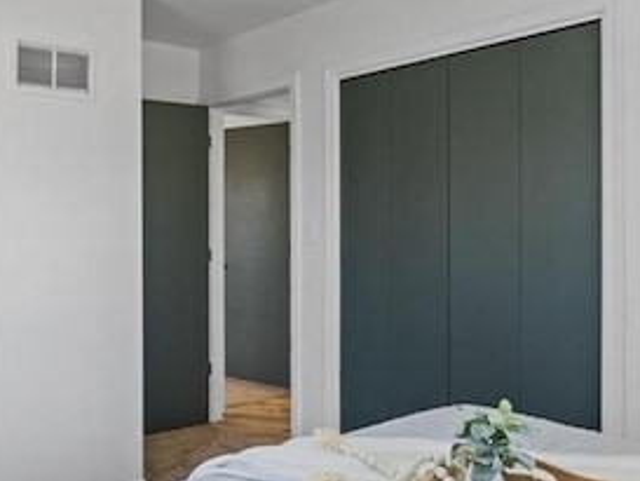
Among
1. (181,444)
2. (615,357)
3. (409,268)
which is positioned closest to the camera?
(615,357)

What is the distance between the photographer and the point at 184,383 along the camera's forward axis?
4.33 metres

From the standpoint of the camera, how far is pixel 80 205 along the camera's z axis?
2971mm

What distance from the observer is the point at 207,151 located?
14.6 ft

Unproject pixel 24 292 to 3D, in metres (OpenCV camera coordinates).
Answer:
(-1.26, 0.22, 2.77)

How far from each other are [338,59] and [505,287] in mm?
1381

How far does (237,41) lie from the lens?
415cm

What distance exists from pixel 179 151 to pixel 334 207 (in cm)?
121

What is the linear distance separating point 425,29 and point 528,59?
1.60ft

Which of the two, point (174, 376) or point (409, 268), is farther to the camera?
point (174, 376)

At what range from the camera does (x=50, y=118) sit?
285cm

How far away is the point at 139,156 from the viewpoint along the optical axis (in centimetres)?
319

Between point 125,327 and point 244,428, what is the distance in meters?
1.54

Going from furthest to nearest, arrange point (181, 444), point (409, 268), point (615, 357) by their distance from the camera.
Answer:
point (181, 444) → point (409, 268) → point (615, 357)

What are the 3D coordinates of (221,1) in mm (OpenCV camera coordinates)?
(-511, -1214, 3459)

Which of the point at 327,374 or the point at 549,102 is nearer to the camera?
the point at 549,102

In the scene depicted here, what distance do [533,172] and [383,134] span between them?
2.51ft

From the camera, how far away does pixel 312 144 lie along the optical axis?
373 cm

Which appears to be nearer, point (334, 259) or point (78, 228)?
point (78, 228)

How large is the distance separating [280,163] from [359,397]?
2.37 metres

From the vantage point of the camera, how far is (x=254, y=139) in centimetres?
557

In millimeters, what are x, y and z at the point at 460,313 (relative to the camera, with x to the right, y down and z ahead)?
(577, 315, 3220)

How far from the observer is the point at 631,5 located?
2638mm
